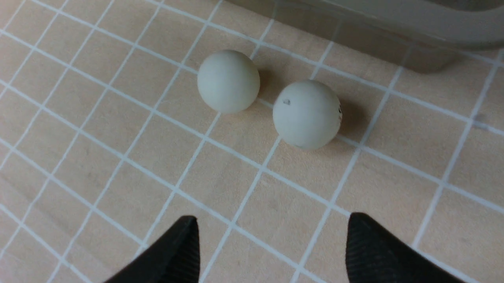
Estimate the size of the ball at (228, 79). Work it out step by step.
Physical size ~ 3.9 cm
Edges: (228, 50), (228, 113)
Apparent size = 113 - 50 = 63 px
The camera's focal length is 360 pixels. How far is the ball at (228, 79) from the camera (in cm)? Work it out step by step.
Depth = focal length * physical size / apparent size = 360 * 3.9 / 63 = 22.3 cm
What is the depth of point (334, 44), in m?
0.242
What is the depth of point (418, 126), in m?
0.211
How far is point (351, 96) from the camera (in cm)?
22.7
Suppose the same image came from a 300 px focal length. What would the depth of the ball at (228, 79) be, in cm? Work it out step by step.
Depth = focal length * physical size / apparent size = 300 * 3.9 / 63 = 18.6 cm
